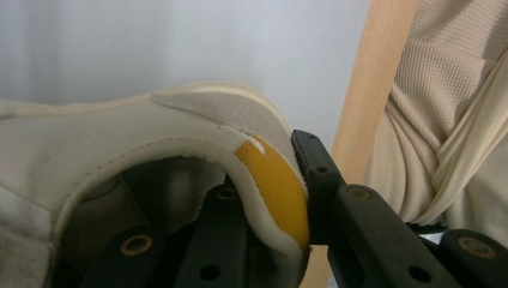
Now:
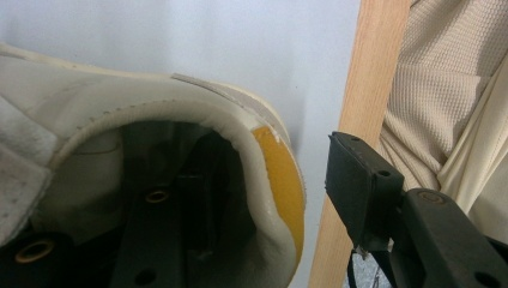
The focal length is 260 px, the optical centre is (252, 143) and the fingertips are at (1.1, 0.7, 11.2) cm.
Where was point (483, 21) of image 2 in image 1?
[497, 5]
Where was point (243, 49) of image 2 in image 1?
out of view
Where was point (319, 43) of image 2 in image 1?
out of view
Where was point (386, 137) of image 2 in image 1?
[393, 112]
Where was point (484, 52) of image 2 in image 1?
[494, 36]
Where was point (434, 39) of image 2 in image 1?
[449, 18]
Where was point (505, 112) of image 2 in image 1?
[505, 94]
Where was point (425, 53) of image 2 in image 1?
[439, 32]
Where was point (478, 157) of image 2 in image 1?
[477, 136]
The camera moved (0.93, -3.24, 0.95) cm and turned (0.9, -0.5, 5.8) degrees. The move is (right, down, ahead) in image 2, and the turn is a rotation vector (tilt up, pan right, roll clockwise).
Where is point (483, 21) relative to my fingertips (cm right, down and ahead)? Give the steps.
Match in image 1: (497, 5)
Lens distortion: small
With the camera's turn undone = (497, 5) rotated by (-0.9, 0.5, -5.8) degrees = (484, -15)
Shift in y = -15 − 21 = -36 px
Pixels from centre = -15 − 143 = -158 px
Depth = (focal length × move down − pixels from centre × move ahead) / shift = (260 × (-3.24) − (-158) × 0.95) / (-36) = (-842.4 − (-150.1)) / (-36) = -692.3 / (-36) = 19.2 cm
Right of the camera ≈ 17.2 cm
Down from the camera ≈ -9.1 cm
From the fingertips = (right, down, depth) − fingertips = (17.2, -9.1, 19.2) − (1.1, 0.7, 11.2) = (16.1, -9.8, 8.0) cm
Between the fingers? no
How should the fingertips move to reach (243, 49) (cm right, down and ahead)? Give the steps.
Match in image 1: out of view, so can't triangulate
Estimated depth ≈ 12.0 cm
Right of the camera = (x − centre x) × depth / focal length = (243 − 252) × 12.0 / 260 = -0.4 cm
Down from the camera = (y − centre y) × depth / focal length = (49 − 143) × 12.0 / 260 = -4.3 cm
From the fingertips = (right, down, depth) − fingertips = (-0.4, -4.3, 12.0) − (1.1, 0.7, 11.2) = (-1.5, -5.0, 0.8) cm
Between the fingers? no
